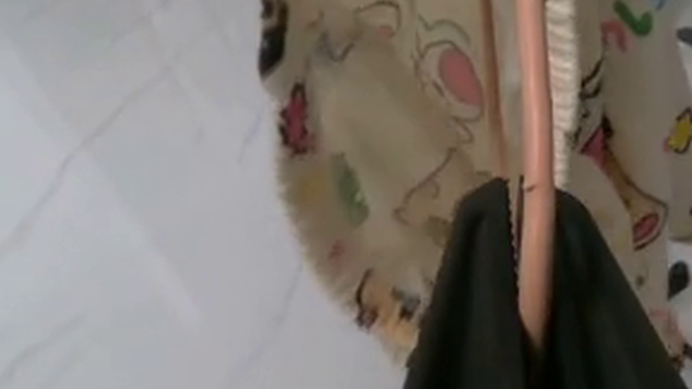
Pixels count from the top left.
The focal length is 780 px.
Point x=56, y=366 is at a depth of 1.6 m.
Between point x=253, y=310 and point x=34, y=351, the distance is 0.5 m.
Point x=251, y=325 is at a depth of 1.5 m.
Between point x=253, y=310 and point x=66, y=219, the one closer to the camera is point x=253, y=310.
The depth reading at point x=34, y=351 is 1.6 m.
